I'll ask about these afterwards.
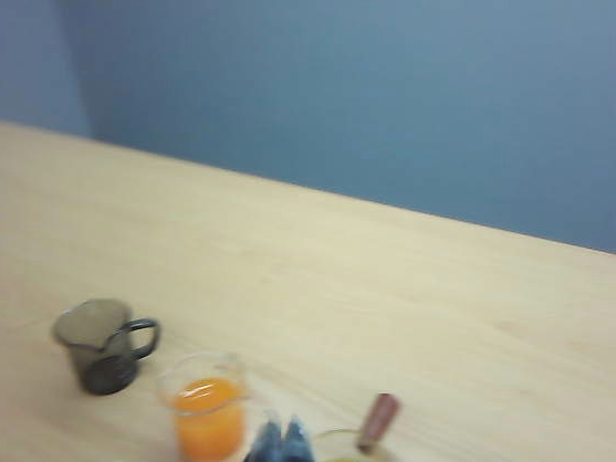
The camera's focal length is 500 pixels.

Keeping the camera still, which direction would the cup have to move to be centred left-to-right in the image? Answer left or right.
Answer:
right
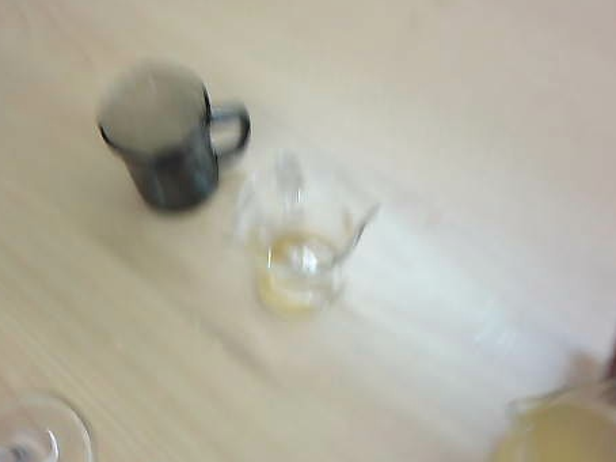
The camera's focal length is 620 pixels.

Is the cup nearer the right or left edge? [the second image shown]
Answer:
left
